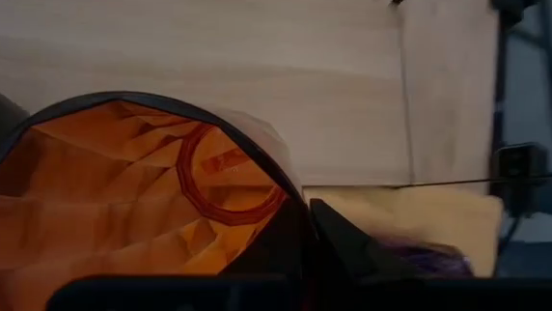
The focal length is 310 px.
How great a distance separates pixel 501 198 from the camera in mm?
383

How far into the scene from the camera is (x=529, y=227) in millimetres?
390

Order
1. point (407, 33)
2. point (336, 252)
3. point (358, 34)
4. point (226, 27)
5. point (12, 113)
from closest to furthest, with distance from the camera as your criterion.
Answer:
1. point (336, 252)
2. point (12, 113)
3. point (226, 27)
4. point (358, 34)
5. point (407, 33)

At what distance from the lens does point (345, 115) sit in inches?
12.42

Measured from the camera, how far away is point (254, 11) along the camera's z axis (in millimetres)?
302

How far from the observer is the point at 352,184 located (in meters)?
0.30

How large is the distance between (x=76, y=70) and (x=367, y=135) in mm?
266

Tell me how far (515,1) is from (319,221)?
1.873 ft

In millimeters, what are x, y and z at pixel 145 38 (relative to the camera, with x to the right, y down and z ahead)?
(-112, -100, 270)

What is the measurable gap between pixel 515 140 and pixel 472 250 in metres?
0.17

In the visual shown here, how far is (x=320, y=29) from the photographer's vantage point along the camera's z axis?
32.1cm

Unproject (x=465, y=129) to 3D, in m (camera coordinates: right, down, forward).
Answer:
(0.248, -0.033, 0.405)

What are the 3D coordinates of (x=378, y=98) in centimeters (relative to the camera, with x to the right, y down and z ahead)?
(10.9, -6.1, 33.0)

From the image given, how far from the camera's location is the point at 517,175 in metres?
0.36

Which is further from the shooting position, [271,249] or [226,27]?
[226,27]

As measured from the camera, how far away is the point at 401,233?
13.08 inches

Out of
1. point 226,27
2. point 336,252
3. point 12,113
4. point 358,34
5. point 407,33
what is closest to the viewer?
point 336,252

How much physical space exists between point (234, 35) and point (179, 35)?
0.162 feet

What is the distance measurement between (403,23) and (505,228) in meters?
0.29

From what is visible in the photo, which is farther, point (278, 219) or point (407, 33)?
point (407, 33)

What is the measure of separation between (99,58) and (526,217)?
19.85 inches

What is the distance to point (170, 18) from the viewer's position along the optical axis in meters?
0.28

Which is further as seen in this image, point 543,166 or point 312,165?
point 543,166
